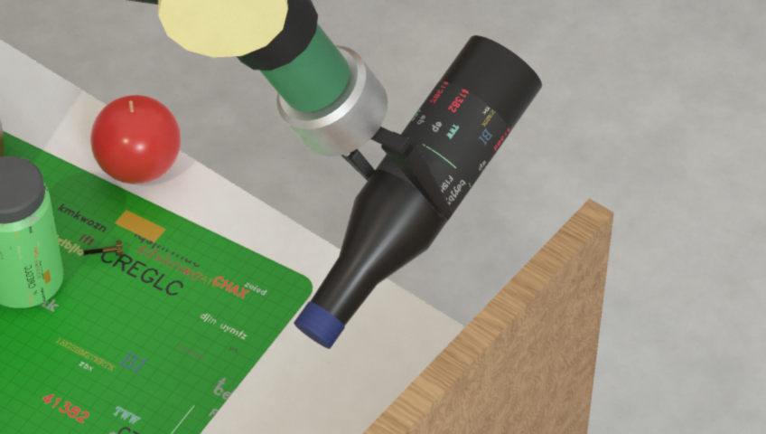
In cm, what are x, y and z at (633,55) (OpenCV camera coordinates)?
(30.8, -19.8, 267.8)

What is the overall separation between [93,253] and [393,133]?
394mm

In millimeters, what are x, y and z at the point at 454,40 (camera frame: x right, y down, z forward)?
(89, -219, 2696)

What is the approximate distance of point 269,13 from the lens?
4.068ft

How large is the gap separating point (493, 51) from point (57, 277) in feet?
1.31

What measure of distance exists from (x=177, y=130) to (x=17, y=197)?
18.0cm

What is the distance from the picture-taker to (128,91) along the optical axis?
103.98 inches

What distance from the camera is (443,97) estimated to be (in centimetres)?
146.0

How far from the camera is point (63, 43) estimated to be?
269.4cm

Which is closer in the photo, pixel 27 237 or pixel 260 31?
pixel 260 31

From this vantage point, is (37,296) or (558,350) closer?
(558,350)

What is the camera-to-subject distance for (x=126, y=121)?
168.6cm

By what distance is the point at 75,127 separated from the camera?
177.0 cm

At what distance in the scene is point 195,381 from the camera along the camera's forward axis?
160.6cm

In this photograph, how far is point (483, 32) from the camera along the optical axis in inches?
106.51

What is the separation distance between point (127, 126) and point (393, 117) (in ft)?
3.12

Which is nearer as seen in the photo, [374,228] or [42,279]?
[374,228]
